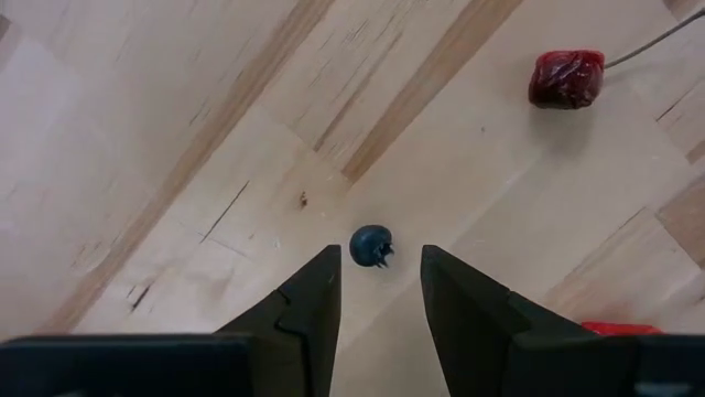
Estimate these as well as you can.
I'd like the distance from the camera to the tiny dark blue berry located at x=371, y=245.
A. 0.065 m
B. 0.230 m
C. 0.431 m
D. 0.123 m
D
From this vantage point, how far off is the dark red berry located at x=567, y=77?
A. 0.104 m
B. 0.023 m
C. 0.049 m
A
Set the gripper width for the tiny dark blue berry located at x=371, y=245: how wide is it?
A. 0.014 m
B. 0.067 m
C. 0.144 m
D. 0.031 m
A
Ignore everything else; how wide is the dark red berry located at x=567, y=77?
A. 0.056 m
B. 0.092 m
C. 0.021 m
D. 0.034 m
C
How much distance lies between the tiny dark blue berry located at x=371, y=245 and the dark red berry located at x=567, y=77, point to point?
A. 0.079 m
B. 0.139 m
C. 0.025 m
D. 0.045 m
A
